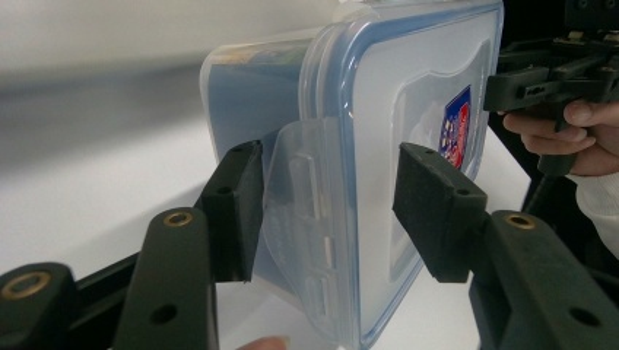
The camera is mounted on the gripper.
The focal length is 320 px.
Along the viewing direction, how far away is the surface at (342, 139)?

Roughly 9.1 cm

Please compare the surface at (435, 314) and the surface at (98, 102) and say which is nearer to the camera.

The surface at (98, 102)

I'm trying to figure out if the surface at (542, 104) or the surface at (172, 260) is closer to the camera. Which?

The surface at (172, 260)

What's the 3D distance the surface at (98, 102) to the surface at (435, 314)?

Roughly 27.8 cm

